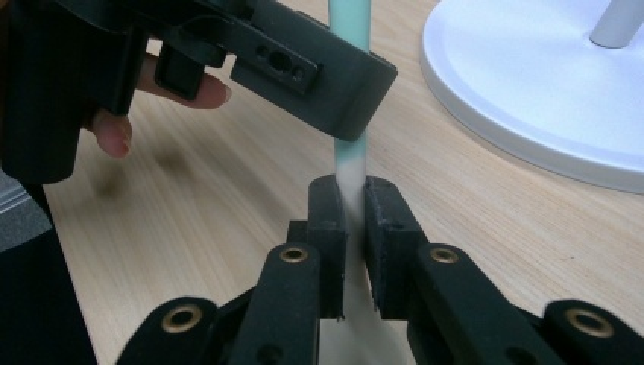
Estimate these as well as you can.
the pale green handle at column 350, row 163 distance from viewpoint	8.9 centimetres
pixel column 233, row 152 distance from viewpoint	18.4 centimetres
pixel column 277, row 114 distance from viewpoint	20.0 centimetres
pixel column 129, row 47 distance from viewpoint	10.7 centimetres
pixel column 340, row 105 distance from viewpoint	8.8 centimetres
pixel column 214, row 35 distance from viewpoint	8.4 centimetres
